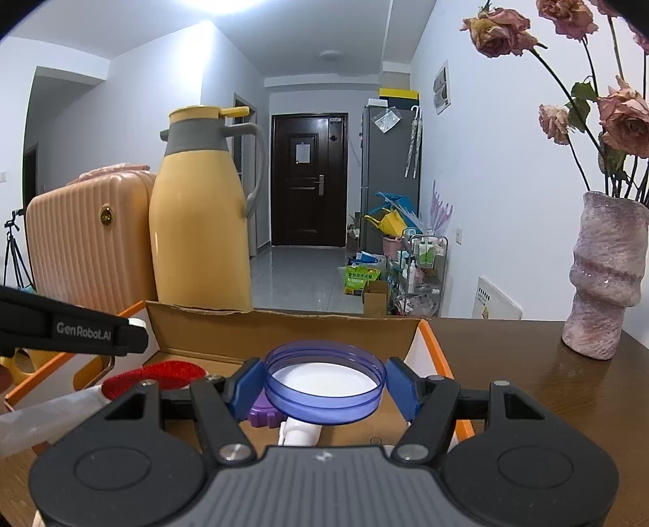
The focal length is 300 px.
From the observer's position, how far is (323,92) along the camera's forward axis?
383.0 cm

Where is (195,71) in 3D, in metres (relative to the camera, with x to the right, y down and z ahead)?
(-1.195, -2.031, 2.022)

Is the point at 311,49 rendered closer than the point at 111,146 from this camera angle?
No

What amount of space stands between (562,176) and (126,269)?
1.066m

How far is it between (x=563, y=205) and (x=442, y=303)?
1309 mm

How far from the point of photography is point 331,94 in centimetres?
383.4

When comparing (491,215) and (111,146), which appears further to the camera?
(111,146)

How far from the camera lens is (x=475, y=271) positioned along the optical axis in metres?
1.377

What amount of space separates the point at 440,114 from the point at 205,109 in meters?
2.109

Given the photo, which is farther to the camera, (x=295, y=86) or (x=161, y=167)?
(x=295, y=86)

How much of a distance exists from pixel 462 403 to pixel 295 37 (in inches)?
145.93

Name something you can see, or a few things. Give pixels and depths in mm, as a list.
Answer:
- blue-rimmed lid (323, 380): 145 mm

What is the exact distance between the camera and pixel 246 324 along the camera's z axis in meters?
0.319

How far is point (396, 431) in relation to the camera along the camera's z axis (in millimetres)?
239

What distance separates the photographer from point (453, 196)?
5.588 feet

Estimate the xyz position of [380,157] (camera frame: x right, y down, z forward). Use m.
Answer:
(0.516, -1.276, 2.627)

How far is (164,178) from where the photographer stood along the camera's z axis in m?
0.328

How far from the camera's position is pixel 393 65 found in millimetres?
2758
